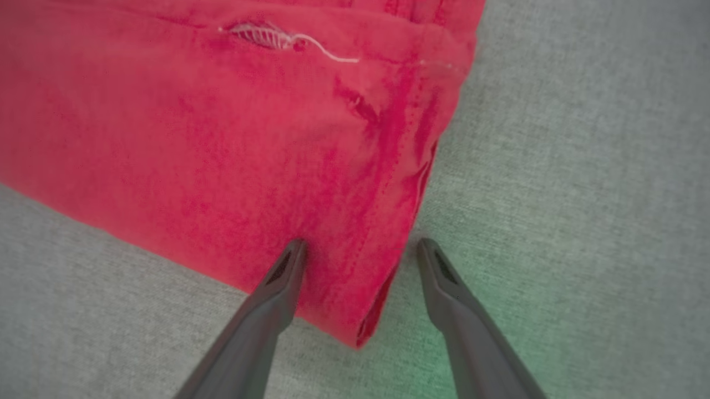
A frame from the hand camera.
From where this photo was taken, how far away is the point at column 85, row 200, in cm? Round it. 11 cm, roughly.
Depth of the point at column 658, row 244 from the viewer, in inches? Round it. 4 in, roughly.
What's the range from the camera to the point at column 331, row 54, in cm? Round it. About 10 cm from the camera.
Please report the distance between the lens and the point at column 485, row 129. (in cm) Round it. Around 10 cm.
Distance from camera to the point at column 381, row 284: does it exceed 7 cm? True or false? true
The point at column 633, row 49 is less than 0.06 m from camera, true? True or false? false
